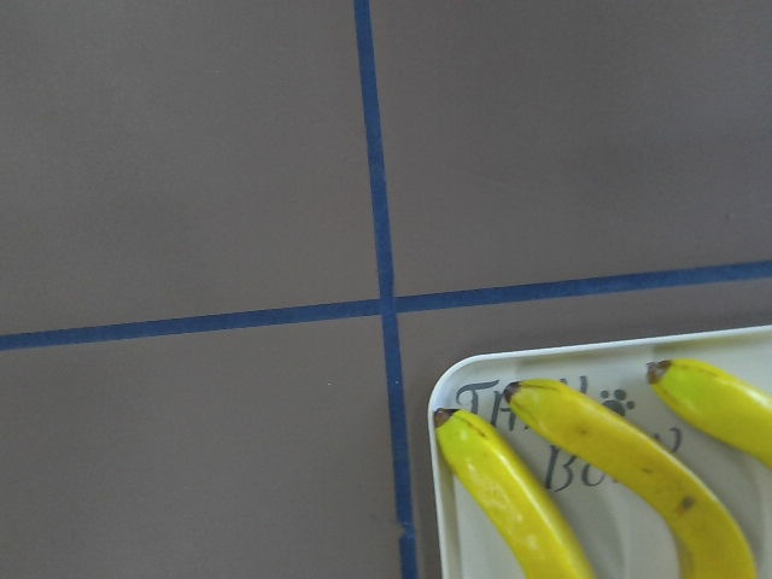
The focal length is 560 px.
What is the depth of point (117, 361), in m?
0.358
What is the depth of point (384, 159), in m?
0.350
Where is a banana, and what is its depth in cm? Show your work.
Position in the image: (510, 495)
Edges: (486, 514), (536, 478)
Apparent span = √((536 - 486)² + (514 - 478)²) = 62 px
Actual span ≈ 3.4 cm
Distance = focal length · actual span / apparent span = 560 · 3.4 / 62 = 30.7 cm
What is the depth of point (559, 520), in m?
0.304
